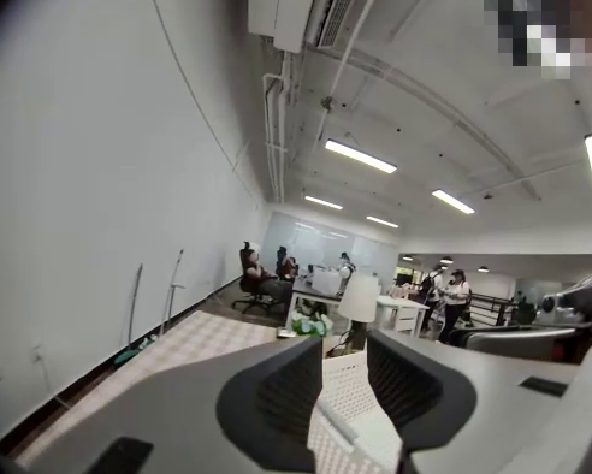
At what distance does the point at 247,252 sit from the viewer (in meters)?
3.046

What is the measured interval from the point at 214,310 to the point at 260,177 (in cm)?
304.6

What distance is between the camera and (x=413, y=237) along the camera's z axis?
209.31 inches

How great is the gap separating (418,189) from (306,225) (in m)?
3.385

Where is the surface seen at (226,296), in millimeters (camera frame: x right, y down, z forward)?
(-1331, 1095, 3341)

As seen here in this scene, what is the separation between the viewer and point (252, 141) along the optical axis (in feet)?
9.800

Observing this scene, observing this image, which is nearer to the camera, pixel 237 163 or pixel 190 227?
pixel 190 227

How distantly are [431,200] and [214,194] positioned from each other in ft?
17.449

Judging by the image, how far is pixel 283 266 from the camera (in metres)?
3.649

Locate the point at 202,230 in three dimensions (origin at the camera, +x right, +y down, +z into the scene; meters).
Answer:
(-1.197, -0.090, 2.303)

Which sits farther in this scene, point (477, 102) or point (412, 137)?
point (412, 137)

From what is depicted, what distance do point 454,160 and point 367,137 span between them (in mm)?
1770

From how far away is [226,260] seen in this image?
3.535 metres

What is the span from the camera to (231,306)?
9.725 ft

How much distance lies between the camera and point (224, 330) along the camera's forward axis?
0.753m

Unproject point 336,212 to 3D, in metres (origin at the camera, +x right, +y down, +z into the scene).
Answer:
(1.230, -0.781, 5.489)

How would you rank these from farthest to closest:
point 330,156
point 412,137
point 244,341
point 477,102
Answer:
point 330,156, point 412,137, point 477,102, point 244,341

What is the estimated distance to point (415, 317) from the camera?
4.920ft

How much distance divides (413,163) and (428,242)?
9.599ft

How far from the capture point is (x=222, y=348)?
2.024 ft

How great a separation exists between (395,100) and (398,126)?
1.863 feet

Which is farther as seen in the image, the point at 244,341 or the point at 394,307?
the point at 394,307

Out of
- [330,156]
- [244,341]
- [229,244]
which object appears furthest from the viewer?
[330,156]
